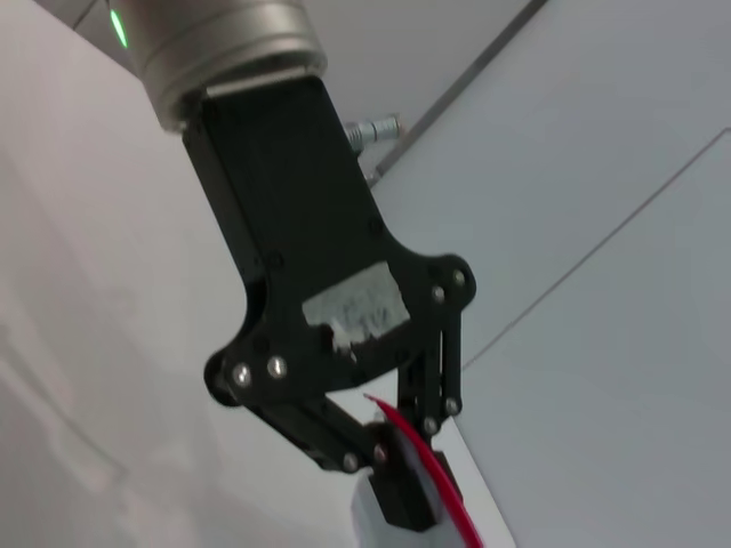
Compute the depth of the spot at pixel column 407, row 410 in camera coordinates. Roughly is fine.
191 millimeters

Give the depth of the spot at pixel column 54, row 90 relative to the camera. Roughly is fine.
423 millimeters

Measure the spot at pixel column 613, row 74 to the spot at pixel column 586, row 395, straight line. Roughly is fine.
297 millimeters

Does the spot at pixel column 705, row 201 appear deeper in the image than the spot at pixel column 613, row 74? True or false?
false

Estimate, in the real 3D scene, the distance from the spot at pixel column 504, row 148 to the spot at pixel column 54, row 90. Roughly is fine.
424 millimeters

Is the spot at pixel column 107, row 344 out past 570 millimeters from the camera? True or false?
false

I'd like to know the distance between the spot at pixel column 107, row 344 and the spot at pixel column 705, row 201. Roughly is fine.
427 millimeters

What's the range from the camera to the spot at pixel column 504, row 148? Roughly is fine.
695 millimeters

